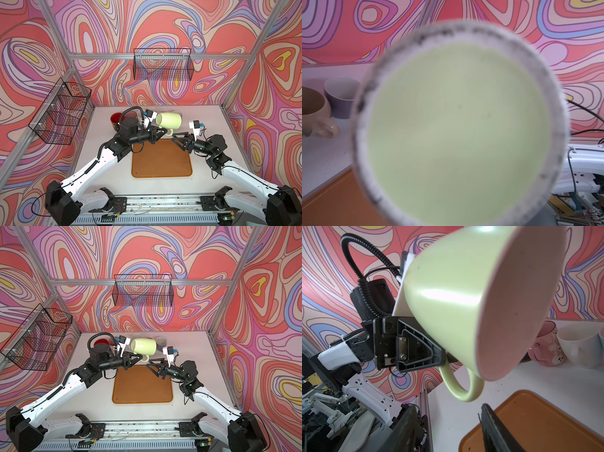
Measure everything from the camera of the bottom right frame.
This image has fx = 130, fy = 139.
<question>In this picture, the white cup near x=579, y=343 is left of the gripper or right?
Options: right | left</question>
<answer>right</answer>
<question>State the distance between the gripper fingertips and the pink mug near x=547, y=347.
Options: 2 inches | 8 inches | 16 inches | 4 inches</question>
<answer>16 inches</answer>
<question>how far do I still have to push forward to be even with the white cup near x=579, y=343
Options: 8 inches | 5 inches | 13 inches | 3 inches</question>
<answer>8 inches</answer>
